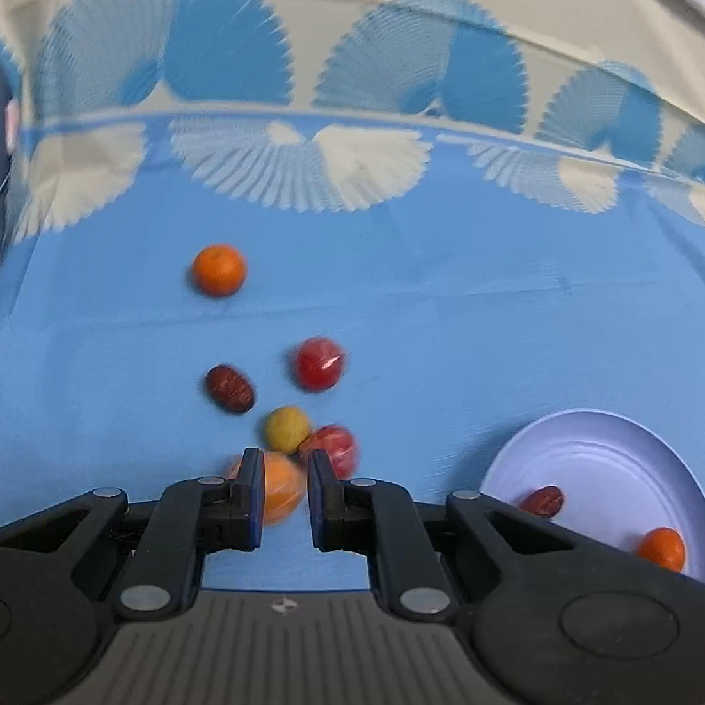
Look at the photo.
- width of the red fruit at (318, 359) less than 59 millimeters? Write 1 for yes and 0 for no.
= 1
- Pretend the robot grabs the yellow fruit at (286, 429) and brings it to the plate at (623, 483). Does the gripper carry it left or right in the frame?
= right
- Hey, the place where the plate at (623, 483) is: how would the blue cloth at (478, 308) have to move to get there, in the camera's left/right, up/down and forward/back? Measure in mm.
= right by 77 / down by 122 / back by 98
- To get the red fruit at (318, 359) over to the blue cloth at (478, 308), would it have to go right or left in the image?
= right
